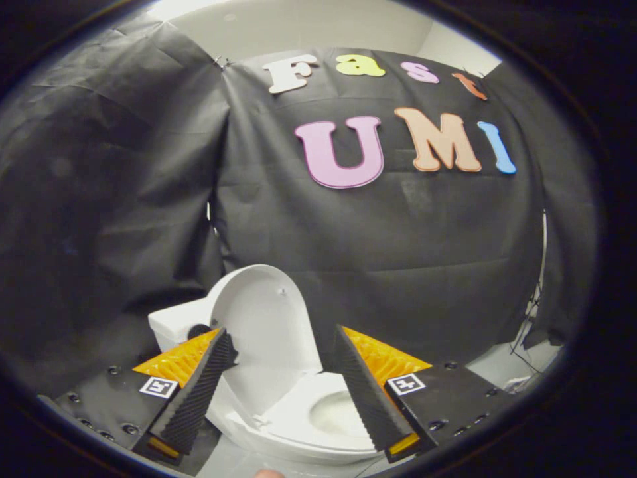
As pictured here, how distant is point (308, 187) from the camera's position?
28.86 inches

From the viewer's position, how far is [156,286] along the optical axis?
1.397 feet

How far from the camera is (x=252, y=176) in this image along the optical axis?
74.7 centimetres

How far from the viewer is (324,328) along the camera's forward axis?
2.388ft

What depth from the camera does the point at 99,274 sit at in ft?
0.923

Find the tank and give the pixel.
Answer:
(178, 323)

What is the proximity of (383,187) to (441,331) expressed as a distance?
0.654 m

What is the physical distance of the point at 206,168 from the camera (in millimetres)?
651

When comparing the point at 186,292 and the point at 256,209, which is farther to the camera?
the point at 256,209

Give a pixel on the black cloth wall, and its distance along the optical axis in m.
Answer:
(121, 199), 0.363 m

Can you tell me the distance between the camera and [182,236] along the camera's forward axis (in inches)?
21.21

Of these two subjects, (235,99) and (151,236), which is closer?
(151,236)

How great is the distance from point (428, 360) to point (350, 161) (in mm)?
935

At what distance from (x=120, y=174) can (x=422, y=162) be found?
0.929 m

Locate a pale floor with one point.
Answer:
(502, 368)

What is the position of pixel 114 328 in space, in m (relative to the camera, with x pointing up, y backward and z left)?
(-0.218, -0.266, 0.424)

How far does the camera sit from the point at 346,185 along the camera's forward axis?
71.7 centimetres

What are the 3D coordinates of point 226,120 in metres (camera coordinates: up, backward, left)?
(0.587, -0.733, 0.363)

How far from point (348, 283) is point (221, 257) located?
0.448 m
